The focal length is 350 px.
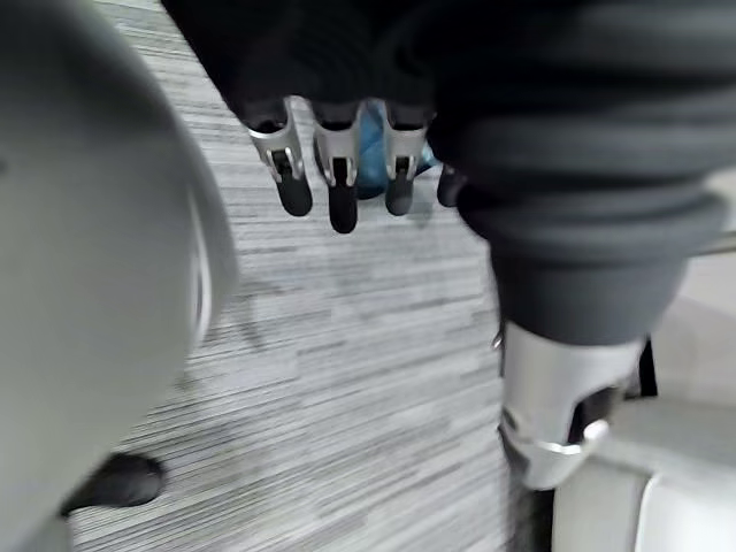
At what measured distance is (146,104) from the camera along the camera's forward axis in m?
0.168

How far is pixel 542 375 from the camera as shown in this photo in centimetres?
7.1

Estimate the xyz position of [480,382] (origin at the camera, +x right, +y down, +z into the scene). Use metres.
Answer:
(0.236, 0.225, 0.822)

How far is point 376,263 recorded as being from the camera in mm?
711

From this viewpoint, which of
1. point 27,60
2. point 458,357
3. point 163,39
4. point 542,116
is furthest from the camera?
point 458,357

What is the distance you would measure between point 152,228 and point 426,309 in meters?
0.651

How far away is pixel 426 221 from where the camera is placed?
0.787m

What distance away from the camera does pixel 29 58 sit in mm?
116

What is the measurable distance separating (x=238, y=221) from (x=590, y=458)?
77.1 cm

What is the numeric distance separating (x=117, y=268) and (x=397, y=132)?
0.121 meters

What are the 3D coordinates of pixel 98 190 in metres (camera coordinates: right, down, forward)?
(-0.107, -0.037, 0.132)

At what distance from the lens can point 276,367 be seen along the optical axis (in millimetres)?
595

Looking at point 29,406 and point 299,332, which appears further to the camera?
point 299,332

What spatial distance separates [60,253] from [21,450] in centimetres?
6.8

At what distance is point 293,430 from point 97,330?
0.522 m

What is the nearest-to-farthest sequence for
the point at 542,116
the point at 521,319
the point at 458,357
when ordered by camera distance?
the point at 542,116 < the point at 521,319 < the point at 458,357

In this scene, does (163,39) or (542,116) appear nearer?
(542,116)

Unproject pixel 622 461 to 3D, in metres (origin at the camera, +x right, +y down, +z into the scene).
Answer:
(0.420, 0.303, 0.607)

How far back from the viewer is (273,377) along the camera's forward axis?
0.590 meters

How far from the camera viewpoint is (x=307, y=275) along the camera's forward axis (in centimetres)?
63.6

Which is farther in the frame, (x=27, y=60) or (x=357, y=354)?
(x=357, y=354)

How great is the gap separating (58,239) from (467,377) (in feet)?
2.576

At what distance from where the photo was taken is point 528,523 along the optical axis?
856 mm
